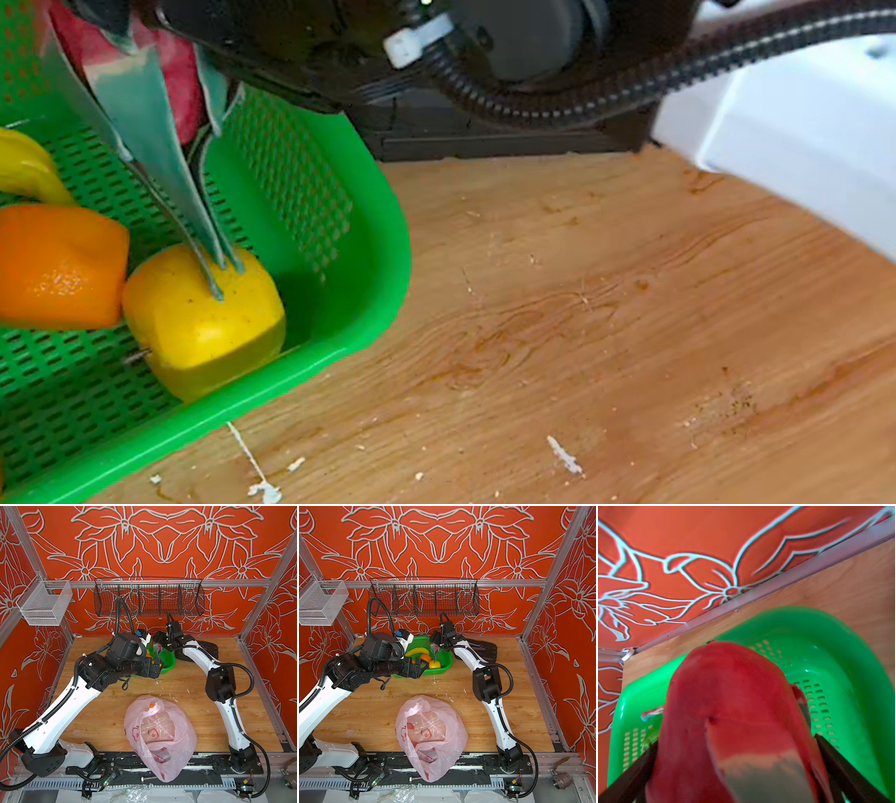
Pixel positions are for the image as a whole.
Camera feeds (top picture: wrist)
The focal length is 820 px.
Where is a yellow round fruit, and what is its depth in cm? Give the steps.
Location: (205, 318)
Opposite edges: (142, 344), (272, 278)
Span in pixels = sqrt((272 - 142)**2 + (344 - 278)**2) = 146 px
Real span ~ 6.7 cm
Distance = focal length * real span / span in pixels = 820 * 6.7 / 146 = 37.6 cm
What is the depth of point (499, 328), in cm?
52.3
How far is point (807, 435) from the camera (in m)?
0.56
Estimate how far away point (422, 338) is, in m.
0.51
